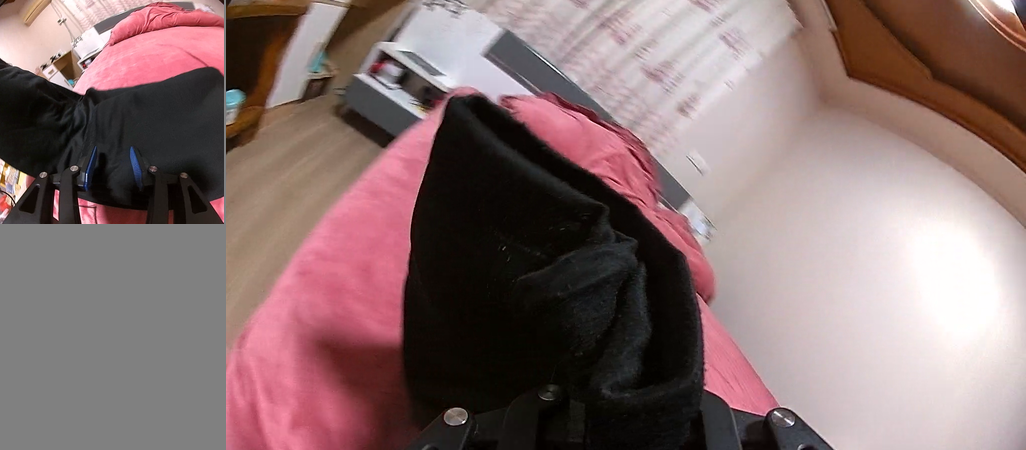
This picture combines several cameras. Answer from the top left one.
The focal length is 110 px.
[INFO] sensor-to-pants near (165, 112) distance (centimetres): 12.1
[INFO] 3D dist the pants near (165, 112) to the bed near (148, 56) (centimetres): 29.6
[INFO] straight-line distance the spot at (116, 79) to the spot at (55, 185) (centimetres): 31.7
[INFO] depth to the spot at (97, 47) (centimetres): 169.7
